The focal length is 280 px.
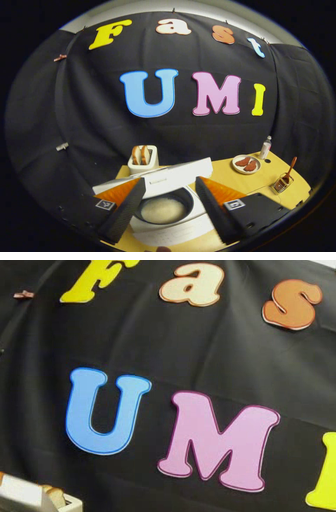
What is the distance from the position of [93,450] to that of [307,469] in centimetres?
76.0

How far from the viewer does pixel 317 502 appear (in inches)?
29.16

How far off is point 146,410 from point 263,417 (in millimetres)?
400

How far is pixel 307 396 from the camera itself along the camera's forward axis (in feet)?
2.795

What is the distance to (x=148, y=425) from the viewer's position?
3.114 feet

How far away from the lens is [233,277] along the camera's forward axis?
105.1cm

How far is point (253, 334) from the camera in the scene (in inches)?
37.83

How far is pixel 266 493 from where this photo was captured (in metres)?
0.793

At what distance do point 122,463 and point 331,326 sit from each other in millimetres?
950

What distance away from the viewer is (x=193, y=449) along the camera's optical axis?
89.0cm

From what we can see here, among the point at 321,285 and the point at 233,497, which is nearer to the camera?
the point at 233,497

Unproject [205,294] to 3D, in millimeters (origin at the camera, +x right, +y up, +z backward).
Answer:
(108, 398, -1048)

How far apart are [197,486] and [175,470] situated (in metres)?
0.094

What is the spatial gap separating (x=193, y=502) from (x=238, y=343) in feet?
2.058

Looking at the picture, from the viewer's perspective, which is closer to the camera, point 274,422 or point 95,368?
point 274,422

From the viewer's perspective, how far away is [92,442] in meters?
0.982

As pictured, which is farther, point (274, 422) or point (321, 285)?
point (321, 285)

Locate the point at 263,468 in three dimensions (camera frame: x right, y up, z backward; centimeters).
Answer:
(30.0, -30.1, -81.8)

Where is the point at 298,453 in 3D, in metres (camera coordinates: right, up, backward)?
(0.419, -0.249, -0.804)

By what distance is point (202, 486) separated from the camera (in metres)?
0.852

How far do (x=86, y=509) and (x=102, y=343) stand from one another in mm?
665
